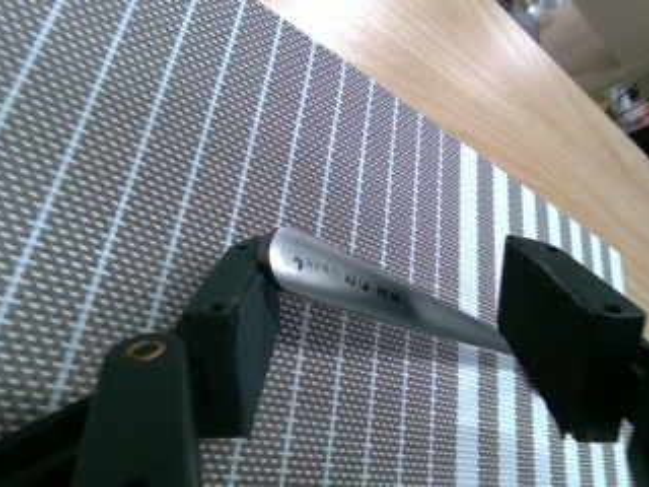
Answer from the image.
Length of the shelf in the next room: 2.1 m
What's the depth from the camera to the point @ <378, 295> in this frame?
roughly 119 mm

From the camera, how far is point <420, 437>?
roughly 133 mm

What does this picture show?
It shows a close-up of a metal utensil handle on a striped woven mat, with black gripper fingers on either side.

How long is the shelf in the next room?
2.1 m

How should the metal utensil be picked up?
Grip it gently by its handle.

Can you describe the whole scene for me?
A shiny metal utensil handle with small engraved markings lies across a grey-brown woven mat with pale stripes, between two black gripper fingers. The mat rests on a light wood-grain surface, and some blurry clutter is visible in the top right corner.

